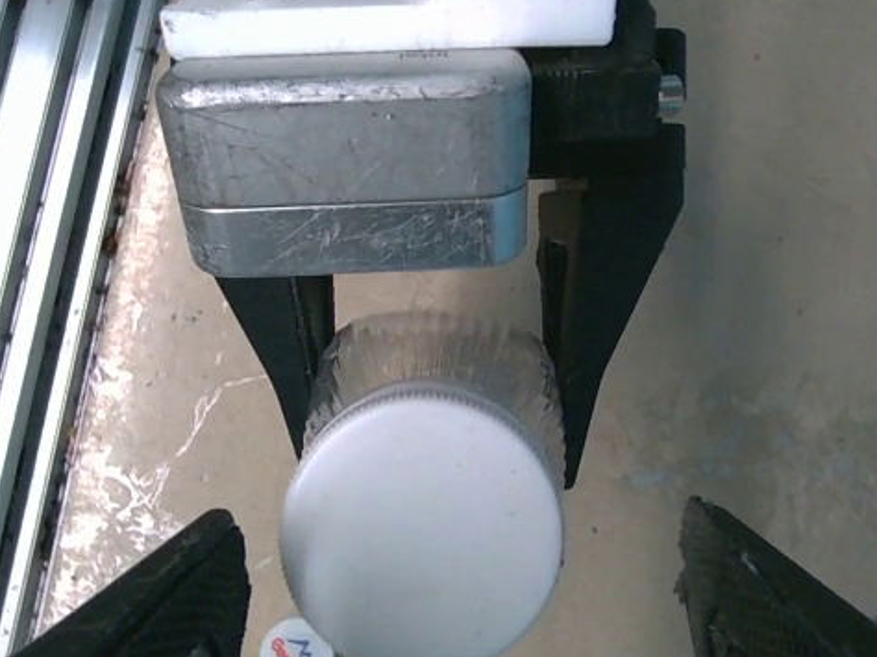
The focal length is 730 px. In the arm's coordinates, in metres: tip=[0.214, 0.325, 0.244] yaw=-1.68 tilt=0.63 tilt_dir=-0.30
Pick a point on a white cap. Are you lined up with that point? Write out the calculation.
White cap: pixel (420, 533)
Spot straight below the gripper: (462, 544)
Gap right in the image: about -0.005 m
Gap up in the image: about 0.001 m
Image right, in the arm's axes = (cos(yaw), sin(yaw)) = (cos(-1.68), sin(-1.68)) = (-0.109, -0.994)
Image up, in the arm's axes = (-sin(yaw), cos(yaw)) = (0.994, -0.109)
Move = gap right * image right + gap up * image up = -0.005 * (-0.109, -0.994) + 0.001 * (0.994, -0.109) = (0.002, 0.005) m
Target = tip + move = (0.214, 0.325) + (0.002, 0.005) = (0.216, 0.330) m
Length of the move = sqrt(0.002^2 + 0.005^2) = 0.005 m
Lined up (within 0.02 m)? 0.005 < 0.02, so yes
